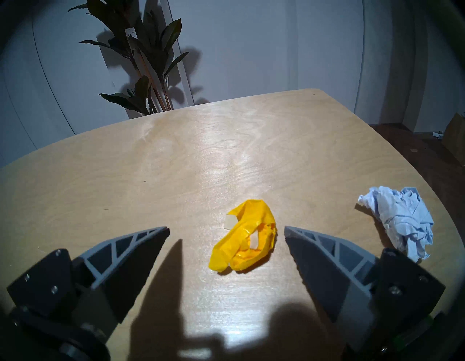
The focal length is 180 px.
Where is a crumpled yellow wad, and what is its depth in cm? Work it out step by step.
Location: (245, 236)
Edge pixels: (234, 270), (263, 200)
Span in pixels = √((263 − 234)² + (270 − 200)²) = 76 px
Actual span ≈ 4.6 cm
Depth = focal length × actual span ÷ span in pixels = 180 × 4.6 ÷ 76 = 10.9 cm
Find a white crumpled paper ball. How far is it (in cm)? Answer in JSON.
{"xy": [399, 221], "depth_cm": 8.4}
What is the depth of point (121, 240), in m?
0.082
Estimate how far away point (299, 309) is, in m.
0.086
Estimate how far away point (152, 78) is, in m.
1.084
